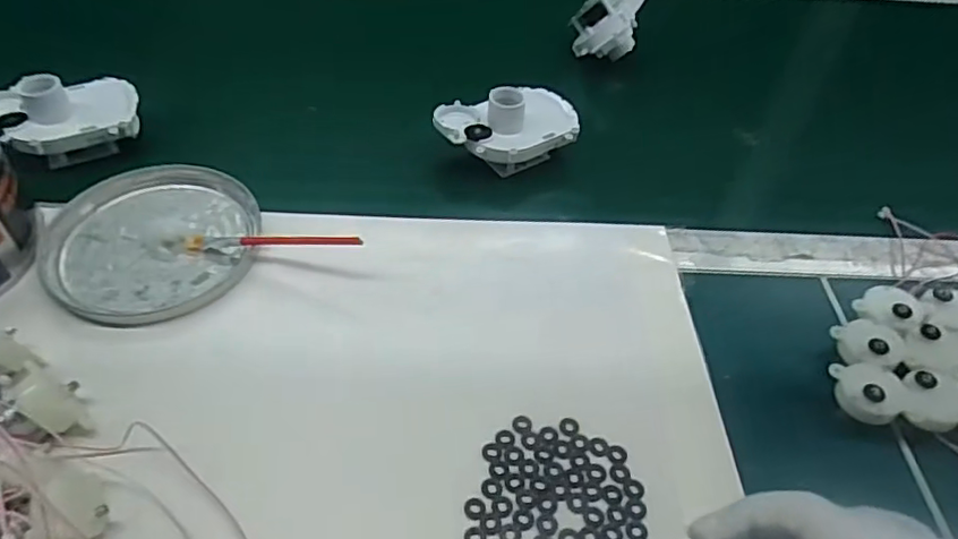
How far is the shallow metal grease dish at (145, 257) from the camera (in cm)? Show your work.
Opposite edges: (40, 281), (260, 208)
Physical size: about 15.1 cm
Apparent size = sqrt((260 - 40)^2 + (281 - 208)^2) = 232 px
Focal length: about 640 px
Depth = focal length * physical size / apparent size = 640 * 15.1 / 232 = 41.7 cm
